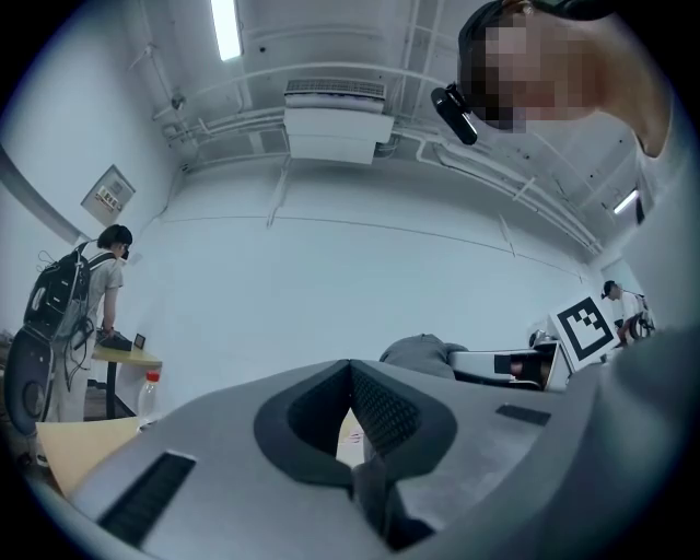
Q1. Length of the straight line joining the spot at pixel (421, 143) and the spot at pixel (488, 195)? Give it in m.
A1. ~1.62 meters

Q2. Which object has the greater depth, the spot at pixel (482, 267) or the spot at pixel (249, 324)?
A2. the spot at pixel (482, 267)

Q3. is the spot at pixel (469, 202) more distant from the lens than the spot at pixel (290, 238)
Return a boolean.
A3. true

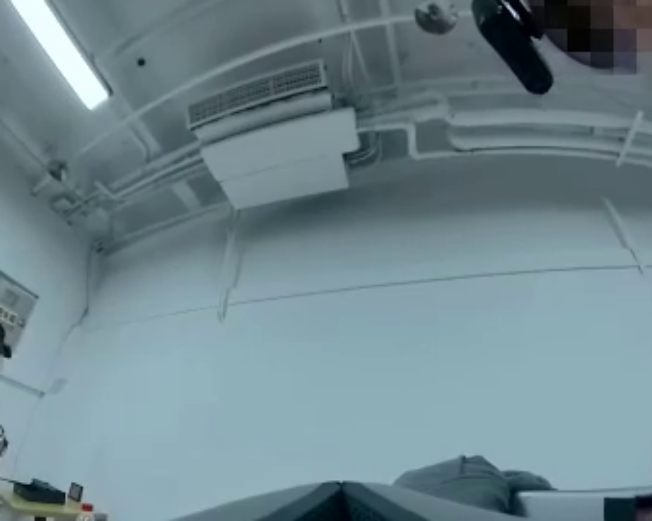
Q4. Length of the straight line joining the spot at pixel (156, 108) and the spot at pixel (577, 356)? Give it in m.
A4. ~3.21 meters

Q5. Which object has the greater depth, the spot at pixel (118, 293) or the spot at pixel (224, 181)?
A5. the spot at pixel (118, 293)

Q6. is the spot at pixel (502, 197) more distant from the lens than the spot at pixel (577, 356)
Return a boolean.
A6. true

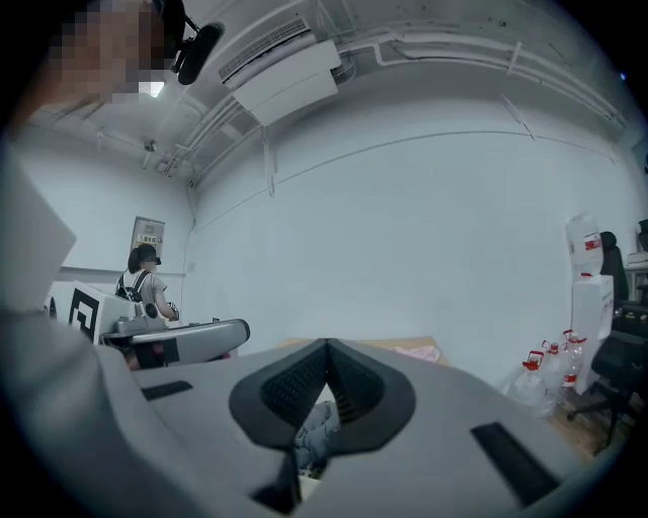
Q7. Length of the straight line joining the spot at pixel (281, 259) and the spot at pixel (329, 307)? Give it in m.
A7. ~0.56 meters

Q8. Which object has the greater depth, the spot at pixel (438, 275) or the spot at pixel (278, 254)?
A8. the spot at pixel (278, 254)

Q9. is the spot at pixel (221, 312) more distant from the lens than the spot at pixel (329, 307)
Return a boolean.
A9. true

